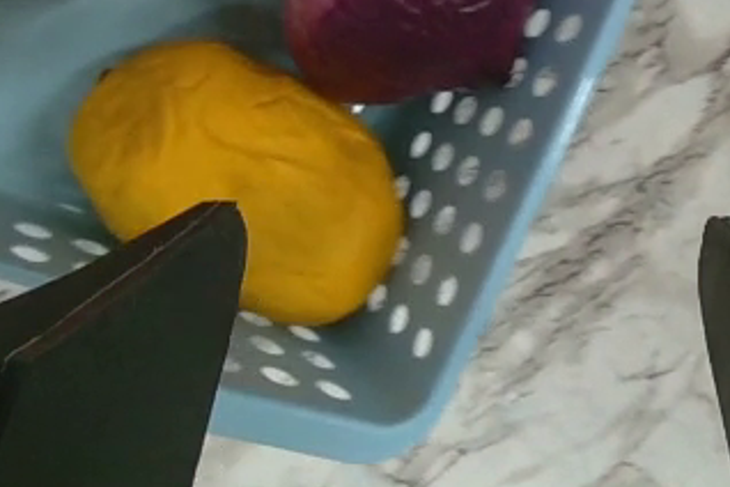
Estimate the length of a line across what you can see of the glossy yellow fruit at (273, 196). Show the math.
Actual size ≈ 8.7 cm
Edges: (89, 92), (389, 261)
Apparent size = √((389 − 89)² + (261 − 92)²) = 344 px
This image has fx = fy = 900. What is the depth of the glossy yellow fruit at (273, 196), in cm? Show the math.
Depth = focal length × actual size / apparent size = 900 × 8.7 / 344 = 22.8 cm
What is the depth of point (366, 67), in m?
0.221
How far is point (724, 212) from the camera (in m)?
0.366
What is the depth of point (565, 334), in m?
0.341
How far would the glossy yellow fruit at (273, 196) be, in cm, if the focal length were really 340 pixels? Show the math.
Depth = focal length × actual size / apparent size = 340 × 8.7 / 344 = 8.6 cm
